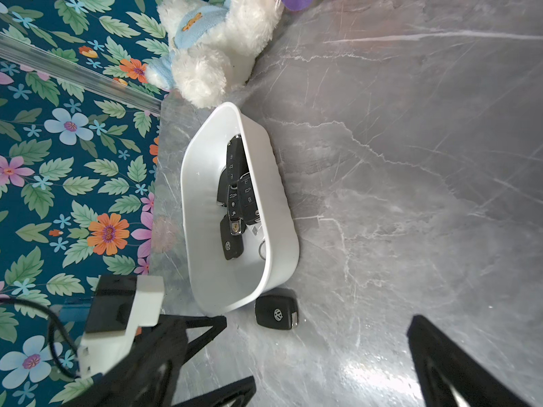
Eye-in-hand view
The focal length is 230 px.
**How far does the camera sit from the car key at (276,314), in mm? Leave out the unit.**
269

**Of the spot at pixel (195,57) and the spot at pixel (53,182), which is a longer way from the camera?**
spot at pixel (53,182)

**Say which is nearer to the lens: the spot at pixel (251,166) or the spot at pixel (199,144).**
spot at pixel (251,166)

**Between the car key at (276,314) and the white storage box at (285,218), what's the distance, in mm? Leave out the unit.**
106

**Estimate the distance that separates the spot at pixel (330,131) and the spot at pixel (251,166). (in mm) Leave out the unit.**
99

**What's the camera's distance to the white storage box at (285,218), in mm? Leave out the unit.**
269

